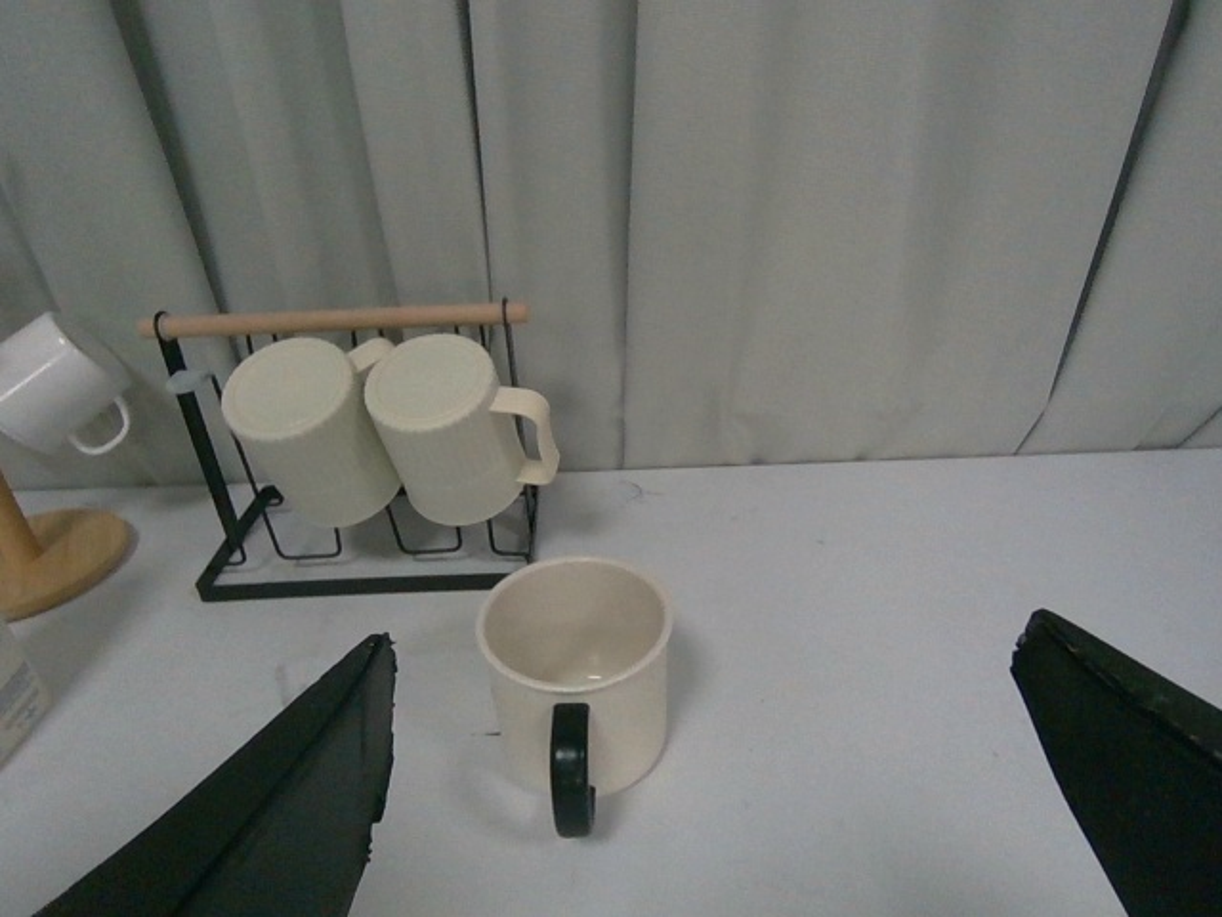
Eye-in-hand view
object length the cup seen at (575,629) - 13 centimeters
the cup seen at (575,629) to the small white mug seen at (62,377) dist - 35 centimeters
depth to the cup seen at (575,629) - 42 centimeters
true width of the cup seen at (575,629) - 8 centimeters
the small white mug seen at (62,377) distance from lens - 47 centimeters
